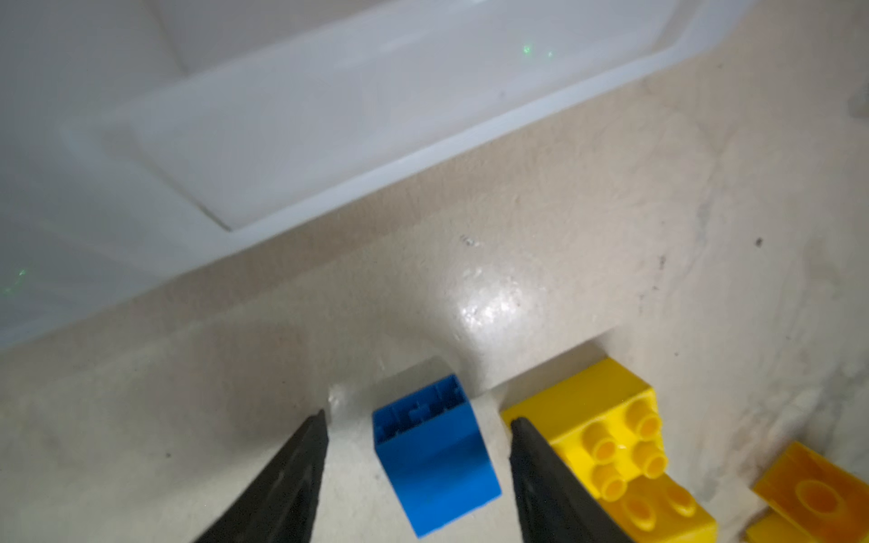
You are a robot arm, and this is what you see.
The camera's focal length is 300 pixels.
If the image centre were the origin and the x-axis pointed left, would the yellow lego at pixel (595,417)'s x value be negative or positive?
negative
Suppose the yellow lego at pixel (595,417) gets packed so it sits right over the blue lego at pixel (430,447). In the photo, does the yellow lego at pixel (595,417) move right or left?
left
